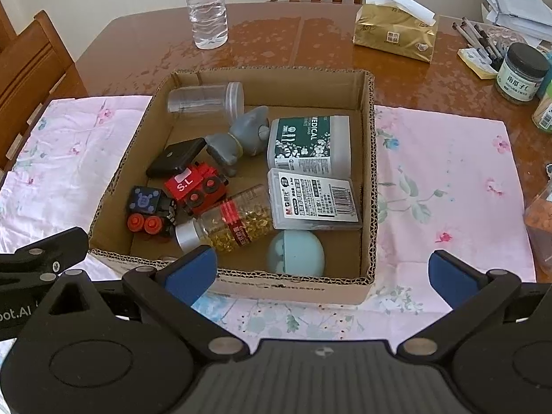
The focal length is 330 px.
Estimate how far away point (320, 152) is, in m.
0.32
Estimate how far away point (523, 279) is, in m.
0.30
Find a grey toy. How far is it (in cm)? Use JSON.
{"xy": [247, 137], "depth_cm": 33.5}
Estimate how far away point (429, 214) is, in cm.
34.9
